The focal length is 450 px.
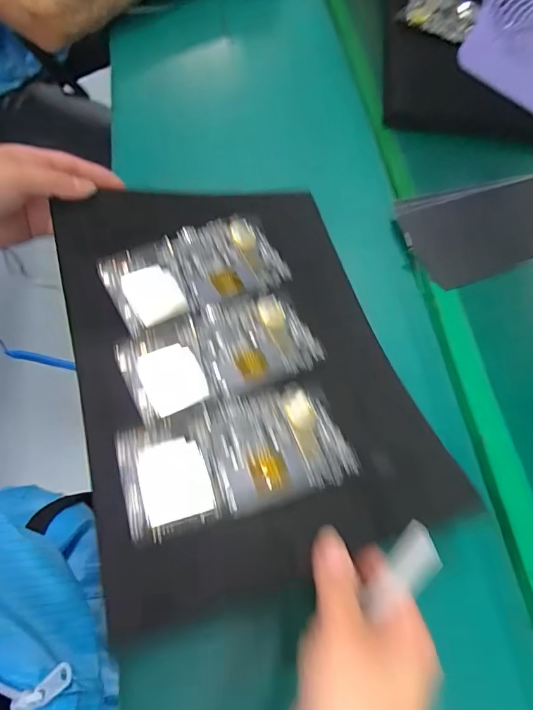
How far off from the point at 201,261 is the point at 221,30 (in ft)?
1.326

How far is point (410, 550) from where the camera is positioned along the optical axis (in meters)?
0.249

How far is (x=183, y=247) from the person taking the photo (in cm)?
38.5

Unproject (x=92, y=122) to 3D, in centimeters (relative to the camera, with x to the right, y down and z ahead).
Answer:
(-30.0, -40.2, 76.9)

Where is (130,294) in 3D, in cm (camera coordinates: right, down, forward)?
(-10.8, -4.8, 35.3)

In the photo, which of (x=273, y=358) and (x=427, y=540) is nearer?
(x=427, y=540)

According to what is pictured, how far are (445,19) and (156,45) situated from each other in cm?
35.9

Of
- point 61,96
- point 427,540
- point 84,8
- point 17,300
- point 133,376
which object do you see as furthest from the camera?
point 17,300

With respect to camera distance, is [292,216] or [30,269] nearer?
[292,216]

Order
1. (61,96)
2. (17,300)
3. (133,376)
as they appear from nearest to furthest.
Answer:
(133,376)
(61,96)
(17,300)

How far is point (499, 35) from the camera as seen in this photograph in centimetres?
46.7

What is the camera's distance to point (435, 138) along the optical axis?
1.640 feet

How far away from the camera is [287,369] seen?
1.173ft

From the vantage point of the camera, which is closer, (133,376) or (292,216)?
(133,376)

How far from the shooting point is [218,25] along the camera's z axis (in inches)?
23.17

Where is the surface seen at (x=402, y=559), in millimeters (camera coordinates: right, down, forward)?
(76, 114, 249)

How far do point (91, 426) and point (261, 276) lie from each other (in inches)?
7.45

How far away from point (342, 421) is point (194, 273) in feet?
0.565

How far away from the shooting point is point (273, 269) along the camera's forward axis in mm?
406

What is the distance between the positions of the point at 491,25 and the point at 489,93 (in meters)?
0.064

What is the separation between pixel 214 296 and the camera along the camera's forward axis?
37.6 centimetres

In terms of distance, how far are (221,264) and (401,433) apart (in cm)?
20.6

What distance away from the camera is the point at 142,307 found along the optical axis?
1.148 ft
